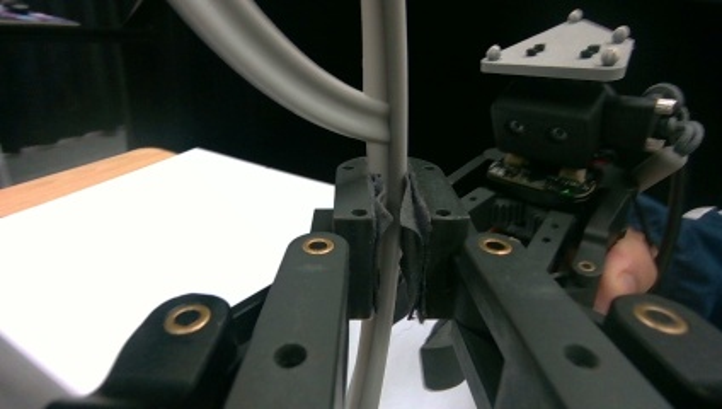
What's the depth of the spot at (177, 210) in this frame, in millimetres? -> About 400mm from the camera.
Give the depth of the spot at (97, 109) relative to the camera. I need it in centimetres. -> The depth is 206.7cm.
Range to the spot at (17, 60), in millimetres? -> The spot at (17, 60) sits about 1664mm away.
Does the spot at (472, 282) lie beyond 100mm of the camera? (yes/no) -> no
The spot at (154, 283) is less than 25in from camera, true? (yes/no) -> yes
